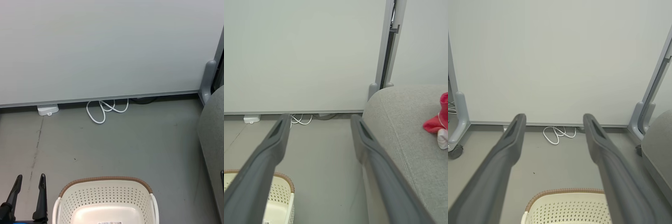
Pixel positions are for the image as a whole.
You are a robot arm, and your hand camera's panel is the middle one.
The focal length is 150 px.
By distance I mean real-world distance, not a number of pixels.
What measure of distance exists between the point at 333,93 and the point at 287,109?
0.932ft

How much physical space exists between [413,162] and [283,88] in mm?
687

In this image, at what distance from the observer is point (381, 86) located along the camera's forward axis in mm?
812

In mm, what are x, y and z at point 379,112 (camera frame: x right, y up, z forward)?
(116, -2, 426)

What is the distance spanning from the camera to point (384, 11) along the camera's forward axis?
60.8 cm

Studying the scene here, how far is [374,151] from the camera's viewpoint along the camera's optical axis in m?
0.078

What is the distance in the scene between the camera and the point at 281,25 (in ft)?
2.018

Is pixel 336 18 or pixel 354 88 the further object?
pixel 354 88

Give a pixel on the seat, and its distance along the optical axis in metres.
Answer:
(403,114), 0.368 metres

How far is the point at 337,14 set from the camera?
0.605 metres

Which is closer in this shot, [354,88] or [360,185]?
[360,185]

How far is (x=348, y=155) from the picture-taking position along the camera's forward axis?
70.9cm

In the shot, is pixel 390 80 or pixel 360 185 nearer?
pixel 360 185

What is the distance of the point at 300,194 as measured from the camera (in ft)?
1.802

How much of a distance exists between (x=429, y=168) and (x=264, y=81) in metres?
0.765

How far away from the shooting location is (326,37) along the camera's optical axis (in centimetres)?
65.1

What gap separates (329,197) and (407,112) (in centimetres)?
40.3

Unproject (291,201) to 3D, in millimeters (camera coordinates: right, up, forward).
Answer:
(-110, -225, 369)
